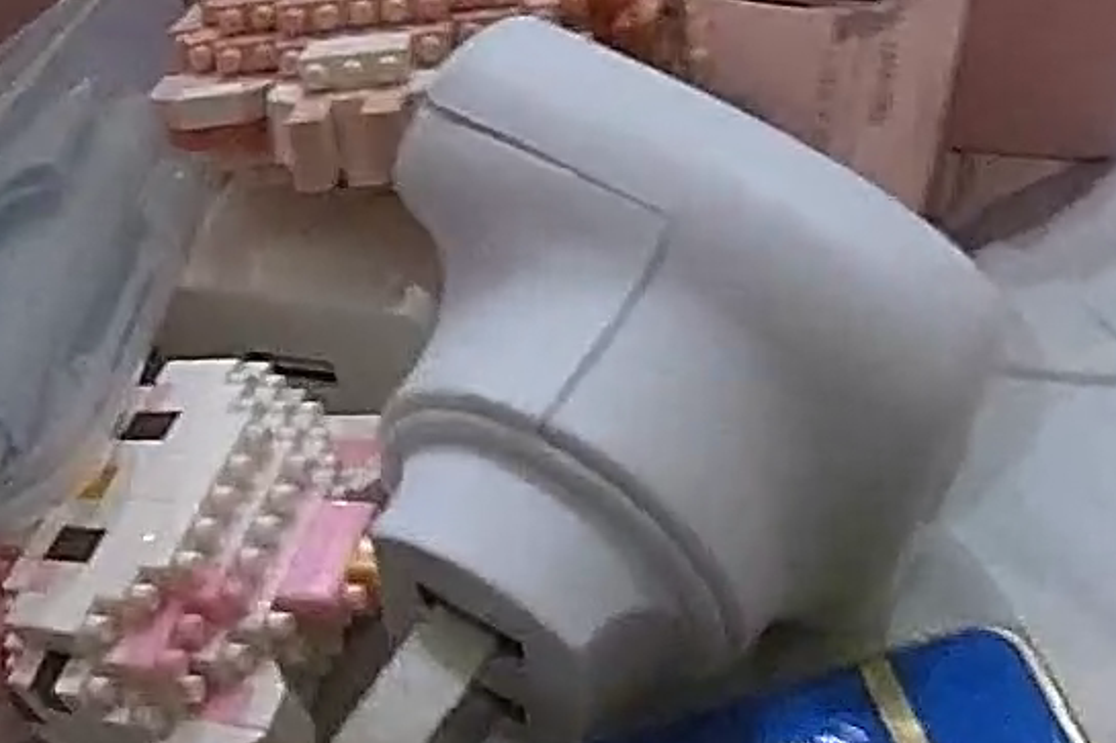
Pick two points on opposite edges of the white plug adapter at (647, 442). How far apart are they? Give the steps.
True size ≈ 4.8 cm
Endpoints: (385, 413), (953, 476)
Size in the image = √((953 - 385)² + (476 - 413)²) = 571 px
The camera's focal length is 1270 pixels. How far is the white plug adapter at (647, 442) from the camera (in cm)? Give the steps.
Depth = focal length × true size / size in the image = 1270 × 4.8 / 571 = 10.7 cm
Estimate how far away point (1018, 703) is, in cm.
10.4
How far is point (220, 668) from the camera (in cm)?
10.4
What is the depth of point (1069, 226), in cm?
16.9
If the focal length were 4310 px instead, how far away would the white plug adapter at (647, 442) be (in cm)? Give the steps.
Depth = focal length × true size / size in the image = 4310 × 4.8 / 571 = 36.2 cm
